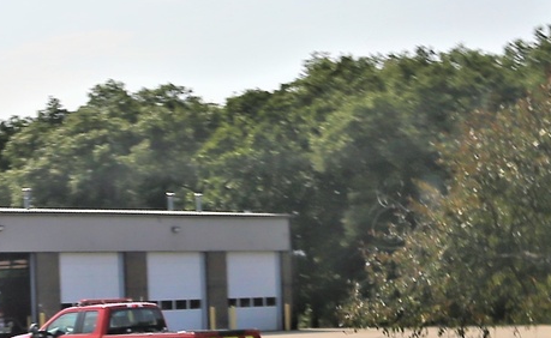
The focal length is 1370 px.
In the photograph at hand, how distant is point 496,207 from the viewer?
1665 centimetres

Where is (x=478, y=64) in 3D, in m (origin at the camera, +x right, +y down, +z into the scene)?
(11.06, -5.72, 76.18)

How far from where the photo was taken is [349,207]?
73871mm

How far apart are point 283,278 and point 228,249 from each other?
4666 mm

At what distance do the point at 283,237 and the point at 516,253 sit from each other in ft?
180

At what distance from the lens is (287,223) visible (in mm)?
71773

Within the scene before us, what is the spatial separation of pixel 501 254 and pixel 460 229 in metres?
0.59

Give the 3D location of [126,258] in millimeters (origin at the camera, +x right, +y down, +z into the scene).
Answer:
(-7051, 4233, 64773)

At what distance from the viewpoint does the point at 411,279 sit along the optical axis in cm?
1687

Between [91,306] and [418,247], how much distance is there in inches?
482

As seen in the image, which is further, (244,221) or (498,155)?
(244,221)

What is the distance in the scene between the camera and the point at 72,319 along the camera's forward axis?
90.6ft

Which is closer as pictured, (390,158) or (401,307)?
(401,307)

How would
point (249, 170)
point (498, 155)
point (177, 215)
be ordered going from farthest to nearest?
1. point (249, 170)
2. point (177, 215)
3. point (498, 155)

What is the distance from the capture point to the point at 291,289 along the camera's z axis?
72250 mm

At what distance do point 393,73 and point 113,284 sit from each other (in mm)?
21919

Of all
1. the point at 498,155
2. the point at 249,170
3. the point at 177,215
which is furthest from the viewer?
the point at 249,170

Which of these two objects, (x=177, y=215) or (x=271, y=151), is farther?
(x=271, y=151)

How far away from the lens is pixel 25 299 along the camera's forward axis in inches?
2415

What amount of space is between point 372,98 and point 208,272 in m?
13.4

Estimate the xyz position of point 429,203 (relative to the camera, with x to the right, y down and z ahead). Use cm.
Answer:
(207, 47, 1870)

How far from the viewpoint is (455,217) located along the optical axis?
16854mm

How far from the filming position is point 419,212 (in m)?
17.7
